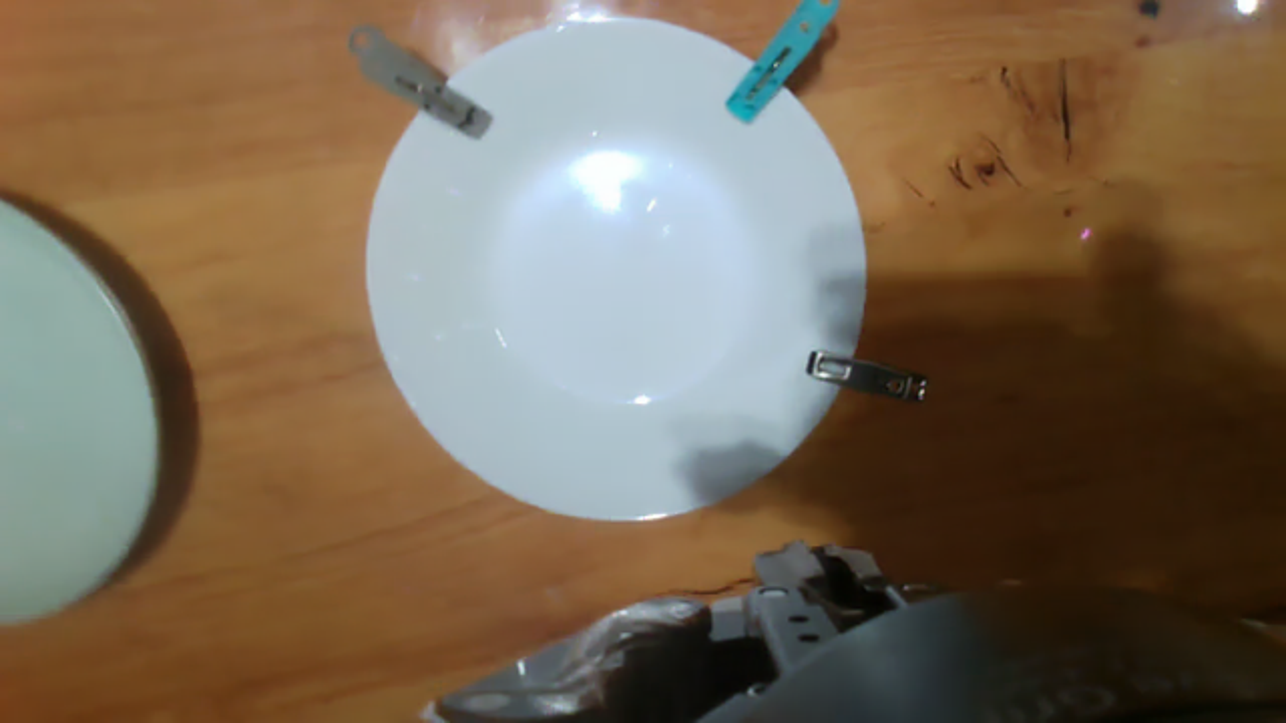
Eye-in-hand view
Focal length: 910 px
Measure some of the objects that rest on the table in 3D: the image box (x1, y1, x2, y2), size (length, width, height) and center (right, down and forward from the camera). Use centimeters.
- white plate: [368, 20, 864, 520]; [19.8, 19.7, 3.2]; [-1.1, -3.4, 39.1] cm

